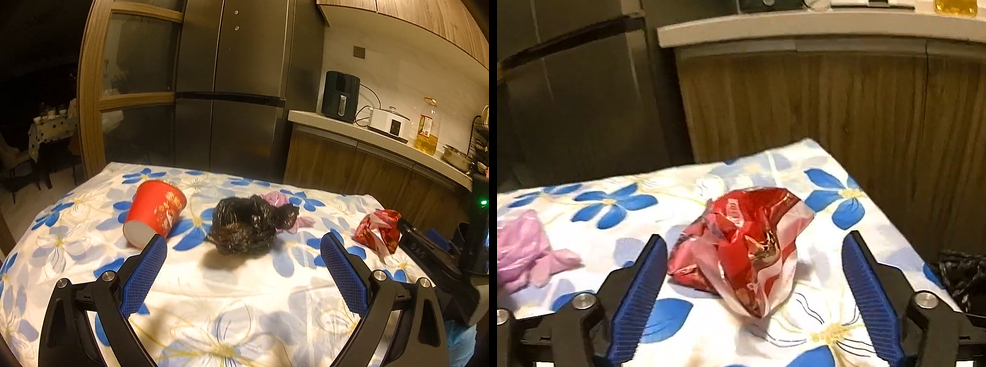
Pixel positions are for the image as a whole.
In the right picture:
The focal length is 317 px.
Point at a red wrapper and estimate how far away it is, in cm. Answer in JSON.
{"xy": [753, 250], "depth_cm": 15.8}
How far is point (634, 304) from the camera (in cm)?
7.8
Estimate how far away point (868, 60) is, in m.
0.633
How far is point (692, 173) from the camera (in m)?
0.375
